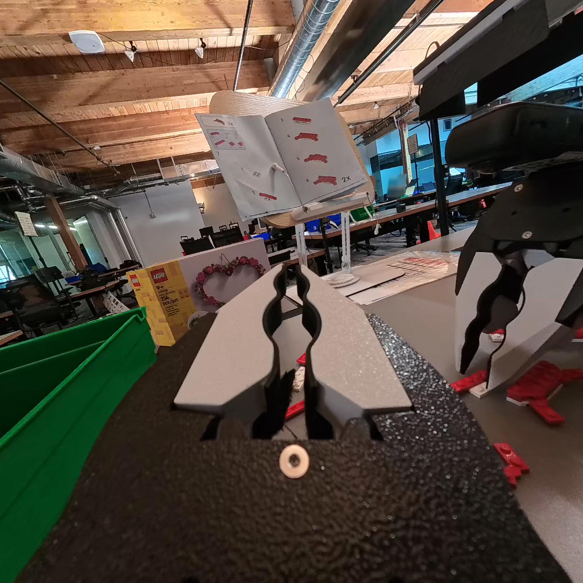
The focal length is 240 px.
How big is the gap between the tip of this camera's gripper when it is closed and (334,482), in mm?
118

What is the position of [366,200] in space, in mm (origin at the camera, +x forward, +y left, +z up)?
(521, -159, 193)

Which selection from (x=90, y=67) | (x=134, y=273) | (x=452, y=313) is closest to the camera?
(x=452, y=313)

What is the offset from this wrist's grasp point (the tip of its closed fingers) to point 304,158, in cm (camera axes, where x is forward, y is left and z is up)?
(27.3, -2.2, 21.6)

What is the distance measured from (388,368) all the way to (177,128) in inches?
238.38

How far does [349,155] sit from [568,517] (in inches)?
18.71

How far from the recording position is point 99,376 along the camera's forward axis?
0.172m

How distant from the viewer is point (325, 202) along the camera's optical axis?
0.433 m

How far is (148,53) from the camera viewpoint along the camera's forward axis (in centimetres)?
323.9

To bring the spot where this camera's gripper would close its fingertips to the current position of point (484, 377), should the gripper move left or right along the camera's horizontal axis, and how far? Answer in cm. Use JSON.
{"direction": "right", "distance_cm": 15.3}

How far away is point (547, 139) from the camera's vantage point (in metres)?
0.132

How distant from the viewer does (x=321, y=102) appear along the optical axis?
438 mm

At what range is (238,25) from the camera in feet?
8.940

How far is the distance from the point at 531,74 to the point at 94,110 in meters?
5.315

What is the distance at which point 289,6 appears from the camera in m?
2.846

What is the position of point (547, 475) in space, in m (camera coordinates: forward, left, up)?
(0.129, -0.135, -0.097)

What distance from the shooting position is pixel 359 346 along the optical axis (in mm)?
82

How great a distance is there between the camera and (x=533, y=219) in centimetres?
17.4

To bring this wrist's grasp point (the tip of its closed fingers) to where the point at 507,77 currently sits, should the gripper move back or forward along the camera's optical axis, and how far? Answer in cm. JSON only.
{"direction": "forward", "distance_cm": 43.9}

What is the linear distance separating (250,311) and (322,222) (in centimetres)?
192.3

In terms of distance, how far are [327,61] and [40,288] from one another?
4783mm

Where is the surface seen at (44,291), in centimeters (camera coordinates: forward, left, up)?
(318.0, 321.1, -0.6)

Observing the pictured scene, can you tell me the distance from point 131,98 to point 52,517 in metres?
4.921

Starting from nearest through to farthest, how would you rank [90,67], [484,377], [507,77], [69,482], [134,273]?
[69,482] → [484,377] → [134,273] → [507,77] → [90,67]

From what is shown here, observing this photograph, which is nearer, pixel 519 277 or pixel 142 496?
pixel 142 496

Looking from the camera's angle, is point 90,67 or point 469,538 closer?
point 469,538

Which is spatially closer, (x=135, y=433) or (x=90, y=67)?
(x=135, y=433)
